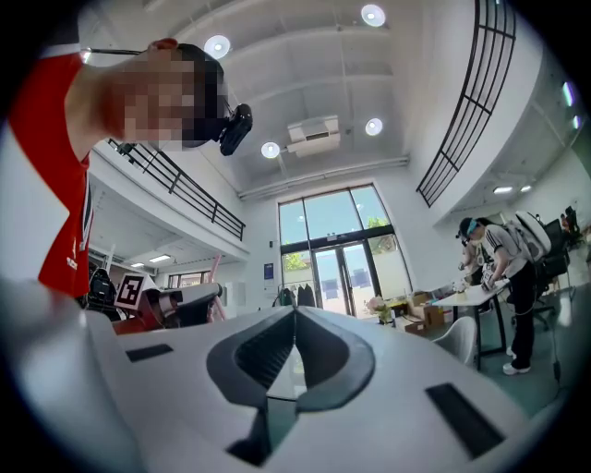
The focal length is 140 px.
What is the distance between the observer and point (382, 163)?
400.7 cm

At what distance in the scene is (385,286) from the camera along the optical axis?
3.256 metres

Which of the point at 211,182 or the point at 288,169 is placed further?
the point at 288,169

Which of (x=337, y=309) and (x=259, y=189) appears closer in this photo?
(x=337, y=309)

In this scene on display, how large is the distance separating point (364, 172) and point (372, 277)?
139.85 inches

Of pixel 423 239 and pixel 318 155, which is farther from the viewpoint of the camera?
pixel 318 155

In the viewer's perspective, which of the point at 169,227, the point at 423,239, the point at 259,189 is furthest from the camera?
the point at 259,189

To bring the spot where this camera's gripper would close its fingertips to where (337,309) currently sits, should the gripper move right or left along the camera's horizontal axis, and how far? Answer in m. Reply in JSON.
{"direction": "right", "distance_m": 1.058}

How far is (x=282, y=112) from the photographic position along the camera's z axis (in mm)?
3473

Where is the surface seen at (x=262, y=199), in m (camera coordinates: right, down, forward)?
(-1.271, -1.405, 5.004)

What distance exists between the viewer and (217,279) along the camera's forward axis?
13.661 ft

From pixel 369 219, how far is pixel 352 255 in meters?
1.339

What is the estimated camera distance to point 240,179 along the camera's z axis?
473.7 centimetres

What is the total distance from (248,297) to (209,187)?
336.5 cm

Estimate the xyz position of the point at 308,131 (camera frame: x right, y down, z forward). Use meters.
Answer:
(0.311, -2.749, 3.135)

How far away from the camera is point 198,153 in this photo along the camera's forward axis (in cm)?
317.6

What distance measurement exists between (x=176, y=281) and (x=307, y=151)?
290.95 inches

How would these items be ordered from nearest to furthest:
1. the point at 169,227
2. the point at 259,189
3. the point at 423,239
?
the point at 169,227, the point at 423,239, the point at 259,189

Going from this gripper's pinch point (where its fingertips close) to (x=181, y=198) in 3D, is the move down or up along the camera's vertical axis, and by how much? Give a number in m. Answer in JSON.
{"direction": "up", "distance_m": 0.910}

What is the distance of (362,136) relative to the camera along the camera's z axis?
4134 millimetres

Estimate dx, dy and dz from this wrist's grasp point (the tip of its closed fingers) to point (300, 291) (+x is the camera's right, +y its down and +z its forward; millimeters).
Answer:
(100, 1355, 3352)

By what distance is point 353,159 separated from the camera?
4.594 m

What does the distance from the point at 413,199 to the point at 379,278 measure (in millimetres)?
2783

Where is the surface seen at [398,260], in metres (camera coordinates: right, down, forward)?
(2.865, 0.681, 3.412)

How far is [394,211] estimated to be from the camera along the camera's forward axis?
368.2 centimetres

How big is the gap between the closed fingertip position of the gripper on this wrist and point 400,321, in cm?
354.9

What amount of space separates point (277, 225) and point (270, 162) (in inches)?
98.16
